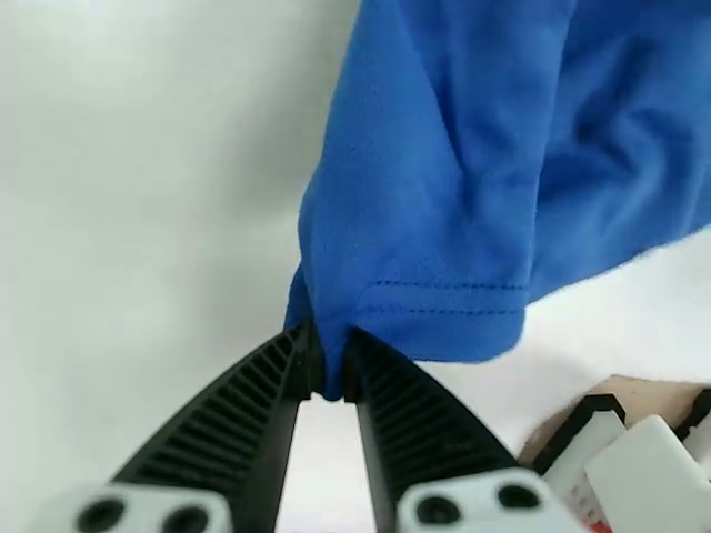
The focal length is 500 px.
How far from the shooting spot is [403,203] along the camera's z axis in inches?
5.62

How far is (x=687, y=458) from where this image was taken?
0.645 feet

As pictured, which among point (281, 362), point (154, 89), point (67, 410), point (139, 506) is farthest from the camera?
point (67, 410)

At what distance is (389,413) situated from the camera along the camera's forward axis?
0.097 metres

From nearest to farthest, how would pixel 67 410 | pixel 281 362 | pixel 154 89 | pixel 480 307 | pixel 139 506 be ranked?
pixel 139 506, pixel 281 362, pixel 480 307, pixel 154 89, pixel 67 410

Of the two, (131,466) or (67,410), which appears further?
(67,410)

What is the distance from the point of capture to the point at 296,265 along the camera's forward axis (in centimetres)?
22.7

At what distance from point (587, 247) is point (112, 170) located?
19.8cm

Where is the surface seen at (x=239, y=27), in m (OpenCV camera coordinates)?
(-0.045, -0.093, 0.195)

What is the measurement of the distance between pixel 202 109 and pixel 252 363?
0.441ft

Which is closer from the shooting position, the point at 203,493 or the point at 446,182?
the point at 203,493

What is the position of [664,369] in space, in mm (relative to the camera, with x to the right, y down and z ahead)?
(143, 47, 232)

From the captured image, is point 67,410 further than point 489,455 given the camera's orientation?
Yes

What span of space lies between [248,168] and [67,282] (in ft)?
0.349

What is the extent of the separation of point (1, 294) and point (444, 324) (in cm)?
21.8

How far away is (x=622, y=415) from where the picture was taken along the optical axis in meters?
0.247

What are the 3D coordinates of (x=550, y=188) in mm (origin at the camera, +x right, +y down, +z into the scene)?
(71, -29, 184)

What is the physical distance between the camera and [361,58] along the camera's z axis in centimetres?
13.0

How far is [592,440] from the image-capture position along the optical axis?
24.3 cm

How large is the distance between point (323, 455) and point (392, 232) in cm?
16.4

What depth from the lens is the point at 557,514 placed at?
0.071 m

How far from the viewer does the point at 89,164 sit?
8.59 inches

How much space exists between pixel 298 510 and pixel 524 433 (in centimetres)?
13.0
